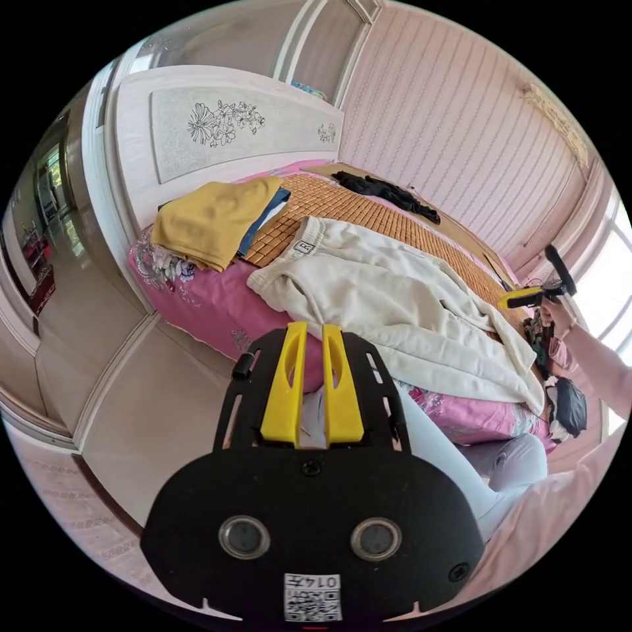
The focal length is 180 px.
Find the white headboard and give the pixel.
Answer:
(224, 128)

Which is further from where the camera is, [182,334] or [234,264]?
[182,334]

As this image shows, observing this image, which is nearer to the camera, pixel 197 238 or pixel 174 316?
pixel 197 238

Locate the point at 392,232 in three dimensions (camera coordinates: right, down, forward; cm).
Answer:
(34.3, -42.6, 77.3)

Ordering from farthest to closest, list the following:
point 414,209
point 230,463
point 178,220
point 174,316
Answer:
point 414,209
point 174,316
point 178,220
point 230,463

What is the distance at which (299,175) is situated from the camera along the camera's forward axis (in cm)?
95.8

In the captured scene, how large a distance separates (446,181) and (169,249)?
99.30 inches

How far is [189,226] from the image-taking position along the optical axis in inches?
12.70

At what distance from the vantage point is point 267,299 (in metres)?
0.36

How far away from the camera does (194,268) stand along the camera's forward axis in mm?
379

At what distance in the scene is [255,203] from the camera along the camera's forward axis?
0.40 meters

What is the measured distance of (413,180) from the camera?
62.10 inches

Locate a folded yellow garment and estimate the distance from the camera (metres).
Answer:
(210,217), 0.341 metres

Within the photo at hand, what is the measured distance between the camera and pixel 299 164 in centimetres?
109.4

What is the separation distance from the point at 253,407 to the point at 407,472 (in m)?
0.06

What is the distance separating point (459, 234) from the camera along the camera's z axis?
4.298 feet

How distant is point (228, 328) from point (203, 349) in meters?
0.54

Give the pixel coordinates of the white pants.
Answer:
[395,296]

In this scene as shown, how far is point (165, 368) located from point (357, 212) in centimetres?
122.0

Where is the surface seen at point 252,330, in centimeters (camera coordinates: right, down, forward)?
(-15.0, 1.7, 39.5)
